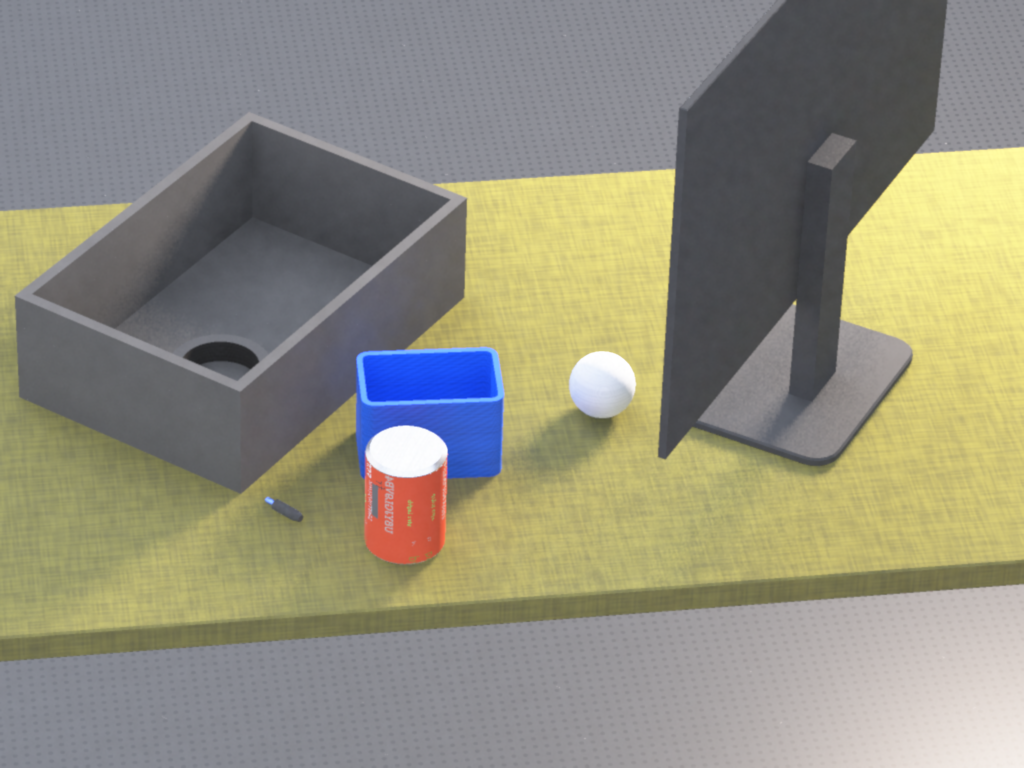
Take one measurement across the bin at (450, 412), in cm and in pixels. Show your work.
Real span ≈ 13.6 cm
Edge pixels: (356, 414), (502, 412)
Apparent span = √((502 − 356)² + (414 − 412)²) = 146 px
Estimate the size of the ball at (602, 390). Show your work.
Real span ≈ 6.2 cm
Edge pixels: (602, 352), (602, 417)
Apparent span = 417 − 352 = 65 px
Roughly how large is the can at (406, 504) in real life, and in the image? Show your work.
Real span ≈ 12.7 cm
Edge pixels: (406, 426), (406, 564)
Apparent span = 564 − 426 = 138 px
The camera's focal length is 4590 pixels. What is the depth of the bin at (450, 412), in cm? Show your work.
Distance from the camera = focal length × real span ÷ apparent span = 4590 × 13.6 ÷ 146 = 427.6 cm
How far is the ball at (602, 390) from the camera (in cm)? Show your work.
Distance from the camera = focal length × real span ÷ apparent span = 4590 × 6.2 ÷ 65 = 437.8 cm
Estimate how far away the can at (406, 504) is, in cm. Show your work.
Distance from the camera = focal length × real span ÷ apparent span = 4590 × 12.7 ÷ 138 = 422.4 cm
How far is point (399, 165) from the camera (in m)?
5.817
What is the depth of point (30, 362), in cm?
435.4
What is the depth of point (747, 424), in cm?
437.2
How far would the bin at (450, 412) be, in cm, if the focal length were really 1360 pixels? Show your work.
Distance from the camera = focal length × real span ÷ apparent span = 1360 × 13.6 ÷ 146 = 126.7 cm
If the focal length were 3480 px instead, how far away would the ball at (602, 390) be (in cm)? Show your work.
Distance from the camera = focal length × real span ÷ apparent span = 3480 × 6.2 ÷ 65 = 331.9 cm
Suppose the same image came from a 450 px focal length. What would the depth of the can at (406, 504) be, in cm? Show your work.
Distance from the camera = focal length × real span ÷ apparent span = 450 × 12.7 ÷ 138 = 41.4 cm
